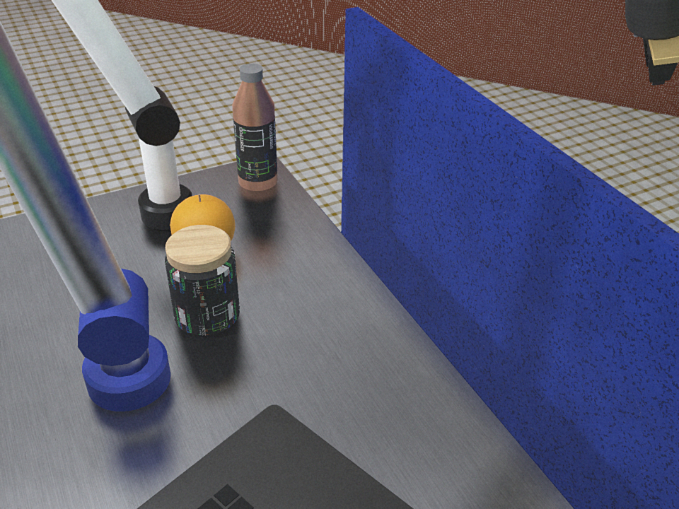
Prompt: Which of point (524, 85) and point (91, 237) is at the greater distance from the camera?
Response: Point (524, 85).

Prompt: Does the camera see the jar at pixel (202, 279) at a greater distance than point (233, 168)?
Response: No.

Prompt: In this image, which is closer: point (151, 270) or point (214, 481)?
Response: Point (214, 481).

